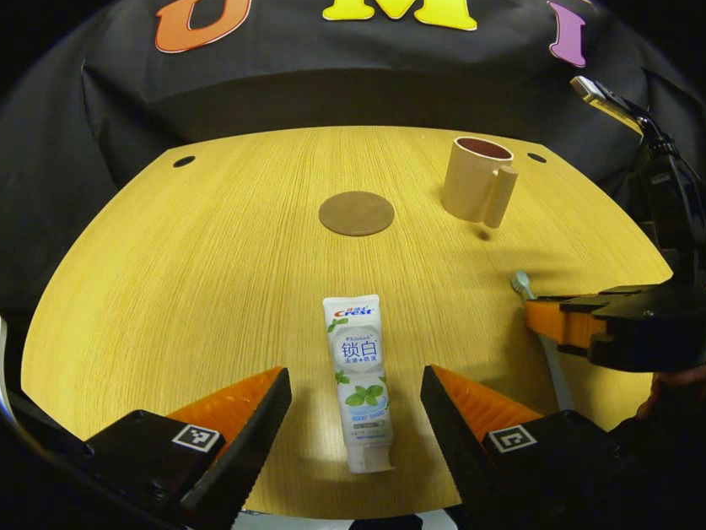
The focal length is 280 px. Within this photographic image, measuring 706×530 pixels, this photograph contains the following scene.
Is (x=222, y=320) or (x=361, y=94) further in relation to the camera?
(x=361, y=94)

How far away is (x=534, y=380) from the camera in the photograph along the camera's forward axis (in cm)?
16.4

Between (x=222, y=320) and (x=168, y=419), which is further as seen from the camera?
(x=222, y=320)

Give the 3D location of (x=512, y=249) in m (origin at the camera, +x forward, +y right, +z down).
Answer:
(0.264, 0.178, -0.021)

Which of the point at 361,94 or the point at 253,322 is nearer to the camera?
the point at 253,322

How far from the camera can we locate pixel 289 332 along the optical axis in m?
0.20

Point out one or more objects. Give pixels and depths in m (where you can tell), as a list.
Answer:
- worktop [179, 294]: 0.224 m
- round coaster [356, 213]: 0.306 m
- toothpaste [359, 378]

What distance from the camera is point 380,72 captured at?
0.43 metres

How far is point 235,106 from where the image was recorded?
1.546ft

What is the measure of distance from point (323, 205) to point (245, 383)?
0.817 feet

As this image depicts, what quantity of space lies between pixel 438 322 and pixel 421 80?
0.58m

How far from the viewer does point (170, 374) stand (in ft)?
0.55

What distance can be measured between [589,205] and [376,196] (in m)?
0.42

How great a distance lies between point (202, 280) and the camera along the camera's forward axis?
23.6 centimetres

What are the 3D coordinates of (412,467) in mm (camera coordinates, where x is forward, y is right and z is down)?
(127, 38, 151)

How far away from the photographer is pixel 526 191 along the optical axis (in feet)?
1.14

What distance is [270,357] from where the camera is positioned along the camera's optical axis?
18.6 cm

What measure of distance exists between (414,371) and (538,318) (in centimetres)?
10.6
